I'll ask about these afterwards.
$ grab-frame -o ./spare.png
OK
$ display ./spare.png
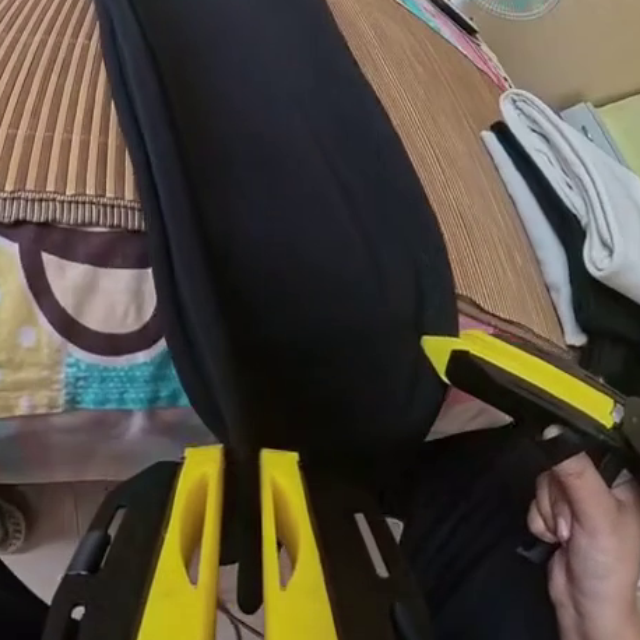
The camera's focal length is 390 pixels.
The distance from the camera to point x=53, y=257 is 6.2in.
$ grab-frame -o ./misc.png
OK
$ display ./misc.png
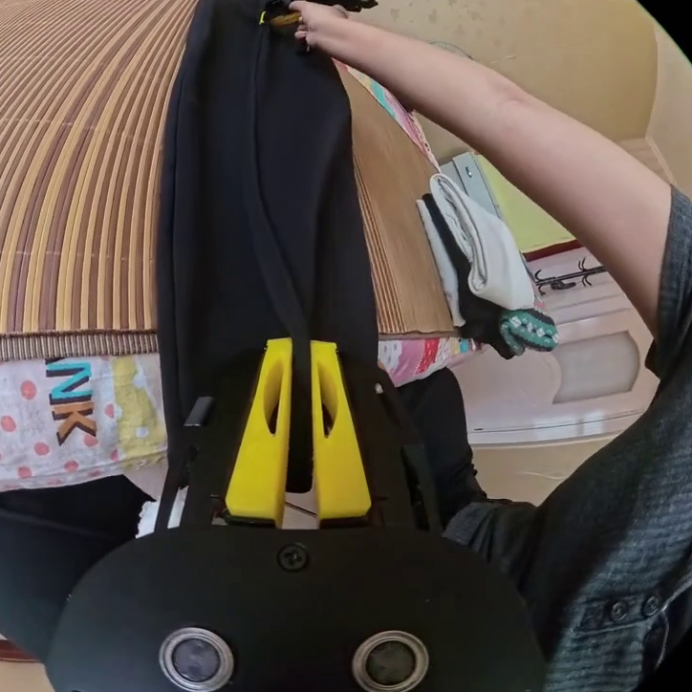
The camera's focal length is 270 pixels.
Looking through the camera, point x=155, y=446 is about 6.0in away.
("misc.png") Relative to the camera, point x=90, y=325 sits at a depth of 4.2in.
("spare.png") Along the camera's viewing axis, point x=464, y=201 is 19.7in out.
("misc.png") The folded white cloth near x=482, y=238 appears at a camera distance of 26.3in.
